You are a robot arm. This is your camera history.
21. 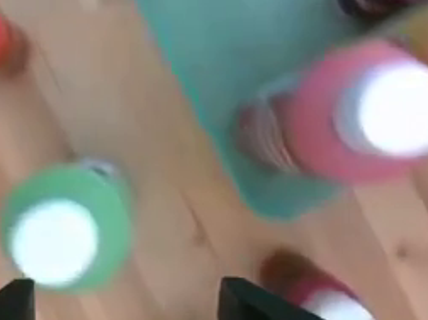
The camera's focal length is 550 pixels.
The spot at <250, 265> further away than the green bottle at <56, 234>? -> yep
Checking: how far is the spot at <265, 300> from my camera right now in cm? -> 9.7 centimetres
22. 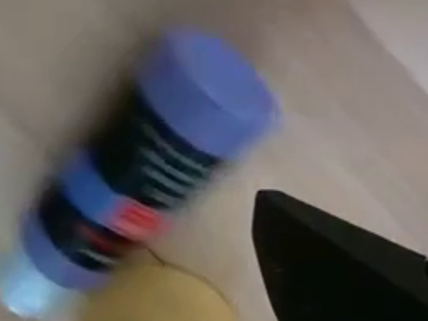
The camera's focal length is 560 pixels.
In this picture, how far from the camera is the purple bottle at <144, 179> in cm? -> 13.7 centimetres
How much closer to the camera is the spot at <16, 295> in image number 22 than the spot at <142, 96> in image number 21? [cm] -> 17.1 centimetres
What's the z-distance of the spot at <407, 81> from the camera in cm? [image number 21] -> 18.2 centimetres
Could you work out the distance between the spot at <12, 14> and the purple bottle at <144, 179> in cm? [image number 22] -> 5.9 centimetres
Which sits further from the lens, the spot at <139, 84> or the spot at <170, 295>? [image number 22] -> the spot at <170, 295>
